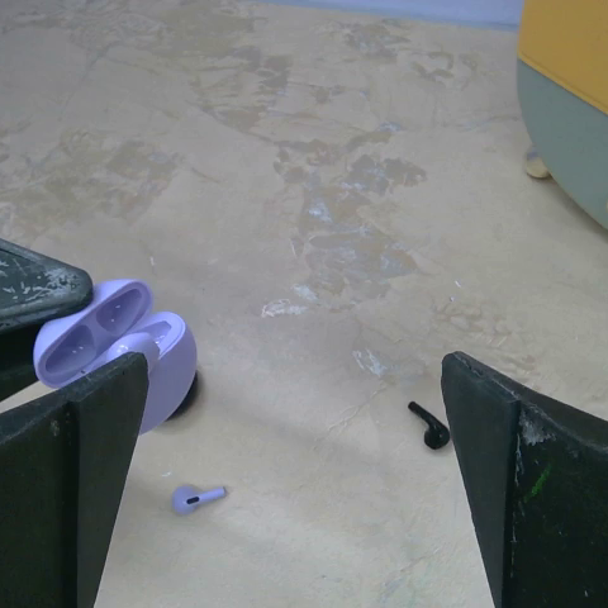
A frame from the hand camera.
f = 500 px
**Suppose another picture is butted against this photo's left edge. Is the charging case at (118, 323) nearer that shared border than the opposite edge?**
yes

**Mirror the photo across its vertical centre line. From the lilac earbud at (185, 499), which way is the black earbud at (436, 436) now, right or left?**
left

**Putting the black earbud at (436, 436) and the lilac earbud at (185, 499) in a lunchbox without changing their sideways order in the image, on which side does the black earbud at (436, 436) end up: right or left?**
right

